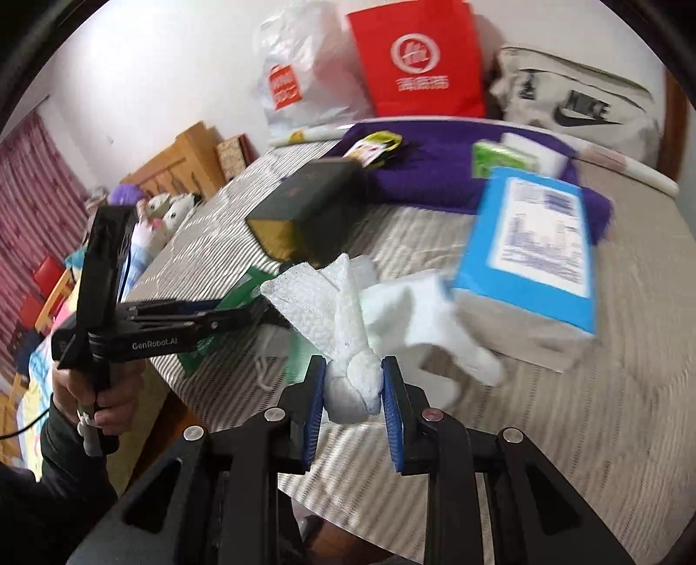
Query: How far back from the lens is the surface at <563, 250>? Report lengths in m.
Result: 0.13 m
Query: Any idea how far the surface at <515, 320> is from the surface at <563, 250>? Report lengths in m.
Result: 0.06 m
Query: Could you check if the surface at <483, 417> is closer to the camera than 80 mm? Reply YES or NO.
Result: NO
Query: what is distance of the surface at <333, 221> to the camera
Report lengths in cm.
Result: 25 cm
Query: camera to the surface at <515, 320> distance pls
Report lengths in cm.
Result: 13 cm
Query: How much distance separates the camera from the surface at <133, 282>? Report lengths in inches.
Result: 31 in
